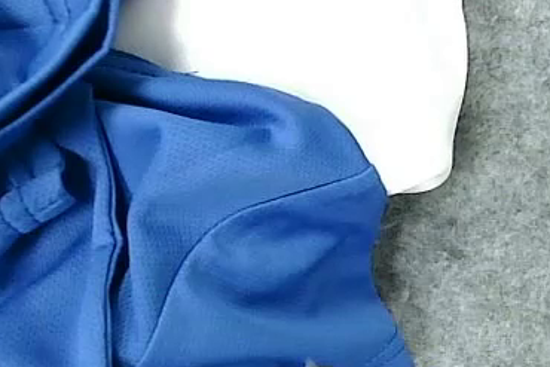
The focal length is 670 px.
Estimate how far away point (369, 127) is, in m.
0.21
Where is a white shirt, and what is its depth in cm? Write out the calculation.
Position in the image: (308, 18)
Edge pixels: (152, 60), (466, 60)
Apparent size = 466 − 152 = 314 px
Physical size ≈ 10.0 cm
Distance = focal length × physical size / apparent size = 670 × 10.0 / 314 = 21.3 cm
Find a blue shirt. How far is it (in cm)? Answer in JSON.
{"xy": [130, 271], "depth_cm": 18.2}
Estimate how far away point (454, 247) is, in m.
0.27
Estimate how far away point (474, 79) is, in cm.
25.8
